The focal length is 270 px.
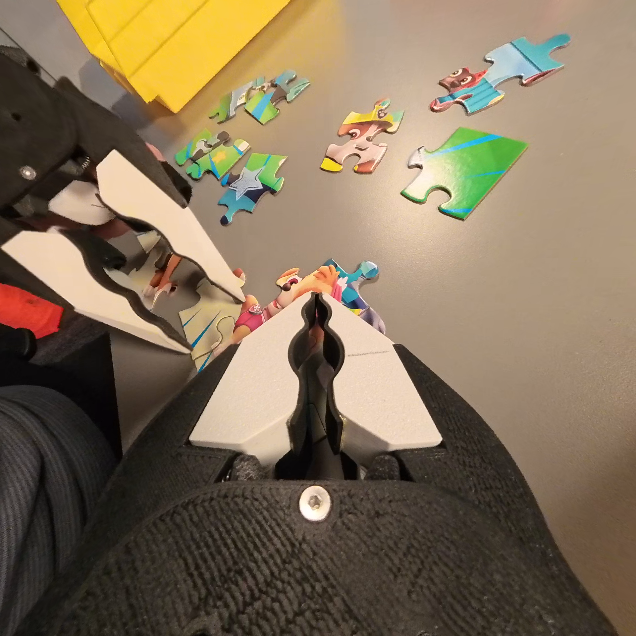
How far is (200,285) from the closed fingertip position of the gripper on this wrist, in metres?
0.106

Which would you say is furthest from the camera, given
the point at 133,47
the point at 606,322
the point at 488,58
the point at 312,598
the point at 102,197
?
the point at 133,47

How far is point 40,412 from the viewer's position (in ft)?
0.886

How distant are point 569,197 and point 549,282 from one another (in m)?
0.050

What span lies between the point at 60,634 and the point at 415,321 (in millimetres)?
142

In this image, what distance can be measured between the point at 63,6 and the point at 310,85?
0.371m

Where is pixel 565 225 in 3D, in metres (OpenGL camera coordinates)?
(0.122, 0.046, -0.132)

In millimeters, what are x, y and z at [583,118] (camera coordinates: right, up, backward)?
(147, 111, -148)

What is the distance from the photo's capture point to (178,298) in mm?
210

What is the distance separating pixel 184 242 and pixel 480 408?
0.176 metres

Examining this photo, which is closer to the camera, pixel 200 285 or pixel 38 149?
pixel 38 149

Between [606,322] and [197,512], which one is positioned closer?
[197,512]

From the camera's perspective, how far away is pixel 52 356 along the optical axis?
137.7cm

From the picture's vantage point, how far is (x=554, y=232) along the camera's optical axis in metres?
0.133

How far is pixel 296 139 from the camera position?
0.230 m

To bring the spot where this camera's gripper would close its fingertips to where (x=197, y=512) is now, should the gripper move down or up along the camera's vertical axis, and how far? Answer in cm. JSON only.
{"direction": "down", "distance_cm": 4.9}

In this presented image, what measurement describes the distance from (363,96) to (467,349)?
0.221 metres

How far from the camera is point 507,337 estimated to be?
0.124 meters

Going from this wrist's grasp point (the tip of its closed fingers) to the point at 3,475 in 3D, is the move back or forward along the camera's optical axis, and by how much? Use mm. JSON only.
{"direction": "forward", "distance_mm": 47}

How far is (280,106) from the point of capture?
10.11 inches

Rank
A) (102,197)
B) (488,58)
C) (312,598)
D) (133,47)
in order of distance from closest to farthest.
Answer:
(312,598), (102,197), (488,58), (133,47)

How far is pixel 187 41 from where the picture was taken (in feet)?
0.947

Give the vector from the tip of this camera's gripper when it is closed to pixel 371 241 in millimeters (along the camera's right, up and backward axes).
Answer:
(34, 34, -14)

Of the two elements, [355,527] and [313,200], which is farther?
[313,200]

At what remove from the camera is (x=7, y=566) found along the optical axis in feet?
0.566

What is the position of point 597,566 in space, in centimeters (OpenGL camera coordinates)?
(9.5, -8.4, -9.0)

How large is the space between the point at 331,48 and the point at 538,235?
27.4 centimetres
